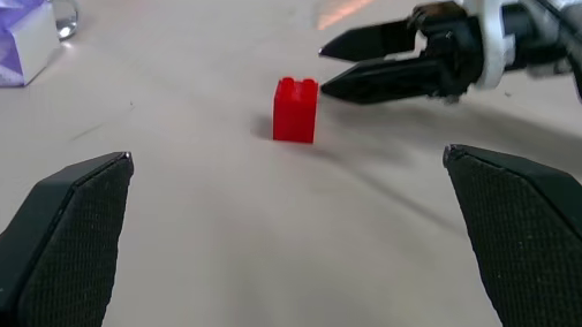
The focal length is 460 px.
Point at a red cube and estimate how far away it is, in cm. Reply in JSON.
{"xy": [294, 109], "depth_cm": 31.7}
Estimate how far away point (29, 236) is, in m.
0.065
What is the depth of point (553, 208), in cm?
6.8
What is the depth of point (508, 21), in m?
0.289
